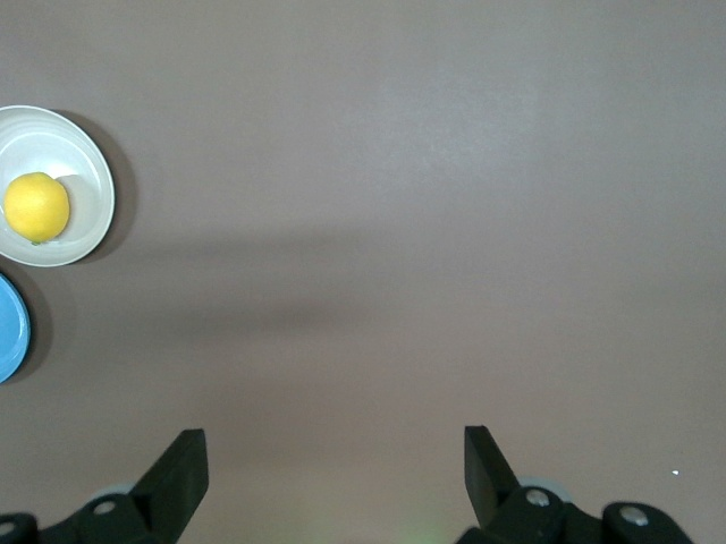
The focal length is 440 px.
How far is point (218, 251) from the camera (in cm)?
57.3
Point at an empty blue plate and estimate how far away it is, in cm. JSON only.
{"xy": [9, 329], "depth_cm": 57.5}
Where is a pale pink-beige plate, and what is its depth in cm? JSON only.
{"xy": [83, 153], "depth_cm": 54.6}
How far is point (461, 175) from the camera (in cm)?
55.0
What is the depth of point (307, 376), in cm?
60.1
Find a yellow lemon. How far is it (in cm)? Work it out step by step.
Position in the image: (36, 206)
Opposite edges: (20, 233), (54, 179)
Span in the image = √((54 - 20)² + (233 - 179)²) = 64 px
Actual span ≈ 7.5 cm
Depth = focal length × actual span / span in the image = 440 × 7.5 / 64 = 51.6 cm
